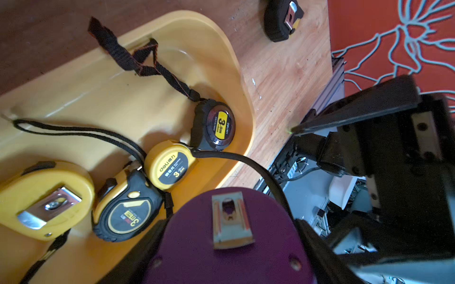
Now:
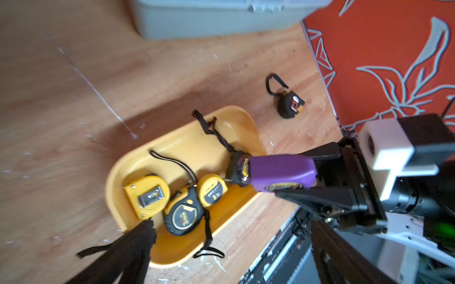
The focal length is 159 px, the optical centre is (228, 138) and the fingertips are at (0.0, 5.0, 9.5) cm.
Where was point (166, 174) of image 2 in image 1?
[79, 154]
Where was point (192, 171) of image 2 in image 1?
[132, 141]
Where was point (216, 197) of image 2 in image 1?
[179, 173]
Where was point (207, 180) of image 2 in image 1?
[161, 154]
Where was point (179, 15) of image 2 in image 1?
out of view
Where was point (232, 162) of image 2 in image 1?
[198, 120]
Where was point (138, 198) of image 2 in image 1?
[21, 217]
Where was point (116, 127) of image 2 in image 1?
out of view
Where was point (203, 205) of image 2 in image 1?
[161, 188]
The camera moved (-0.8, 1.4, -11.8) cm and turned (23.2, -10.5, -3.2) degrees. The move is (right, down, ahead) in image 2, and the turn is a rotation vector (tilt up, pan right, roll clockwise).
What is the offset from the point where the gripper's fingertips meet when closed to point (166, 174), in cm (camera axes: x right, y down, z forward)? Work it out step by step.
Same point in image 1: (79, 154)
Lens distortion: small
With the camera's turn undone = (79, 154) rotated by (-23.2, 10.5, 3.2) degrees = (111, 210)
Shift in x = 111 - 166 = -55 px
Pixels from centre = 111 - 228 = -117 px
Depth = (focal length * move right - pixels from centre * move ahead) / shift = (159 * (-0.8) - (-117) * (-11.8)) / (-55) = (-127.2 - 1380.6) / (-55) = -1507.8 / (-55) = 27.4 cm
Right of the camera: about -10.8 cm
Down from the camera: about 5.8 cm
From the fingertips = (right, down, depth) - fingertips = (-10.8, 5.8, 27.4) - (0.0, 5.0, 9.5) = (-10.8, 0.8, 17.9) cm
Would closing now pinch that exact spot? no
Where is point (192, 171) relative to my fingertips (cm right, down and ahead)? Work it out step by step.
Same point in image 1: (132, 141)
Lens distortion: small
With the camera's turn undone = (132, 141) rotated by (-23.2, 10.5, 3.2) degrees = (160, 202)
Shift in x = 160 - 192 = -32 px
Pixels from centre = 160 - 228 = -68 px
Depth = (focal length * move right - pixels from centre * move ahead) / shift = (159 * (-0.8) - (-68) * (-11.8)) / (-32) = (-127.2 - 802.4) / (-32) = -929.6 / (-32) = 29.1 cm
Right of the camera: about -6.6 cm
Down from the camera: about 5.6 cm
From the fingertips = (right, down, depth) - fingertips = (-6.6, 5.6, 29.1) - (0.0, 5.0, 9.5) = (-6.6, 0.6, 19.6) cm
Would closing now pinch that exact spot? no
